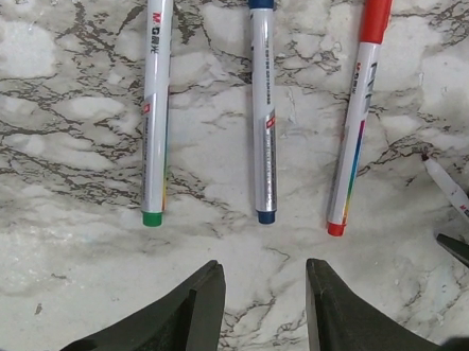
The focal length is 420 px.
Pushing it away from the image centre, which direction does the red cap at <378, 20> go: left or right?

Right.

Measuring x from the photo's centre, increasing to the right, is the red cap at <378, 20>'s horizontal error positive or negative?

Positive.

